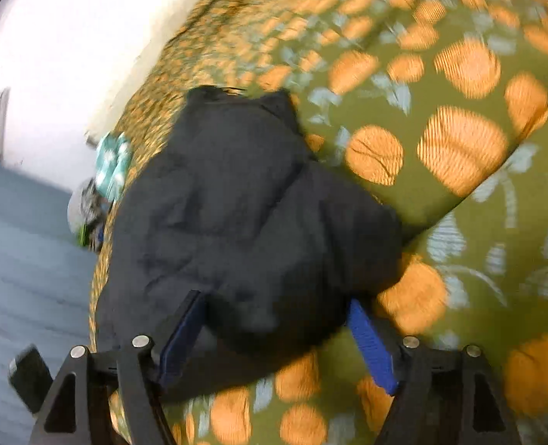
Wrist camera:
Query: The spot at (381, 405) is how far from the camera (mm)?
Result: 72 mm
Query: Judging from the image, how far is the spot at (381, 405) from the teal checked cloth at pixel (115, 163) (mm)?
Result: 1832 mm
Query: Depth estimate for the teal checked cloth at pixel (115, 163), please. Give it in mm.
Result: 1381 mm
Query: closest to cam between the spot at (255, 293) and the spot at (347, 124)?
Result: the spot at (255, 293)
Query: Could you estimate how far the spot at (411, 171) is from the camera (mm)?
Result: 98 mm
Query: camera to the spot at (223, 414) distance pls
Give it in mm.
Result: 145 mm
